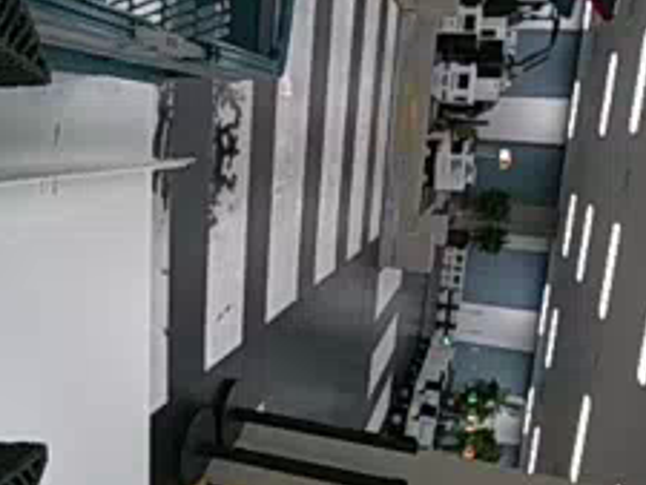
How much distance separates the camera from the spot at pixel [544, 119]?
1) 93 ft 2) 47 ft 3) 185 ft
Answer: 2
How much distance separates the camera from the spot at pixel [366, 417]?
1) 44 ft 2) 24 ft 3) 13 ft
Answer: 2
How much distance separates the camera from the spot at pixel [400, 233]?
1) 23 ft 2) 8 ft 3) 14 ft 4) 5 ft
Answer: 1
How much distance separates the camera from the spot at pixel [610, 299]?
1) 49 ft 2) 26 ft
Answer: 2
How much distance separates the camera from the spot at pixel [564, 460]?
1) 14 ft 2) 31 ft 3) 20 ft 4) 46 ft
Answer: 2
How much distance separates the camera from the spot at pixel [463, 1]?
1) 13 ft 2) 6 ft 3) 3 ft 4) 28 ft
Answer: 4
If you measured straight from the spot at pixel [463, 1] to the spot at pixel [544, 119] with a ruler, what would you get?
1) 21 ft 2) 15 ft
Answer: 1
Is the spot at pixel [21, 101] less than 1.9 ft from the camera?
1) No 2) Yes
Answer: 2
